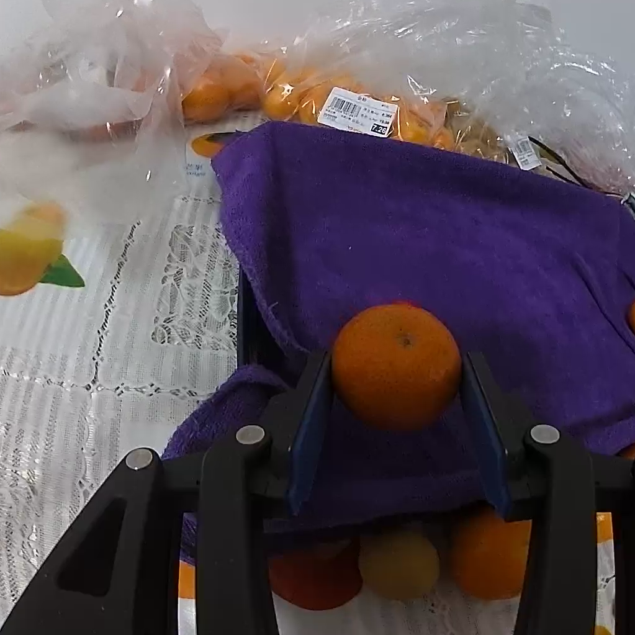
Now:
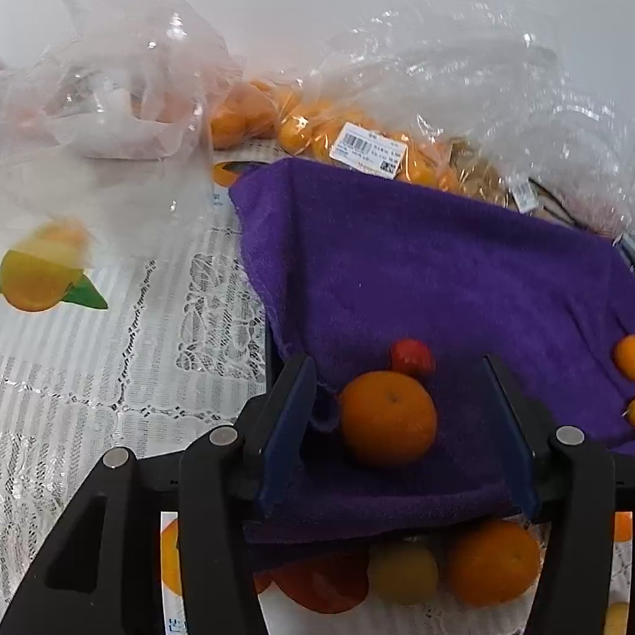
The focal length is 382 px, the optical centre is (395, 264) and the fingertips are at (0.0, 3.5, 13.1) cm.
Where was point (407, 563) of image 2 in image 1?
[402, 553]
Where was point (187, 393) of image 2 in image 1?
[163, 368]
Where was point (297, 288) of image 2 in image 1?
[280, 253]
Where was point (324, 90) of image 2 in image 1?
[310, 57]
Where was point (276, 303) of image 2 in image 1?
[256, 262]
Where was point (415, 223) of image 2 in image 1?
[408, 183]
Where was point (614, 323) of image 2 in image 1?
[627, 284]
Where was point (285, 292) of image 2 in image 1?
[266, 252]
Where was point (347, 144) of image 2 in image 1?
[335, 108]
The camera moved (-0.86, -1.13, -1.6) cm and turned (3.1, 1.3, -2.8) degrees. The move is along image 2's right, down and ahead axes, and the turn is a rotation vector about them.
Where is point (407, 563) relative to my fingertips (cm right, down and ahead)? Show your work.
Same point in image 1: (402, 553)
Lens distortion: too large to triangulate
Depth ≈ 10.5 cm
Right of the camera ≈ 0.4 cm
Down from the camera ≈ 10.6 cm
From the fingertips = (right, down, depth) − fingertips = (0.4, 10.6, 10.5) − (0.0, 3.5, 13.1) = (0.4, 7.1, -2.6) cm
Between the fingers? no
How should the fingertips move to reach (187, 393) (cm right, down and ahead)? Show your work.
Same point in image 1: (163, 368)
Lens distortion: too large to triangulate
Depth ≈ 14.0 cm
Right of the camera ≈ -9.0 cm
Down from the camera ≈ 5.5 cm
From the fingertips = (right, down, depth) − fingertips = (-9.0, 5.5, 14.0) − (0.0, 3.5, 13.1) = (-9.0, 2.0, 0.9) cm
Between the fingers? no
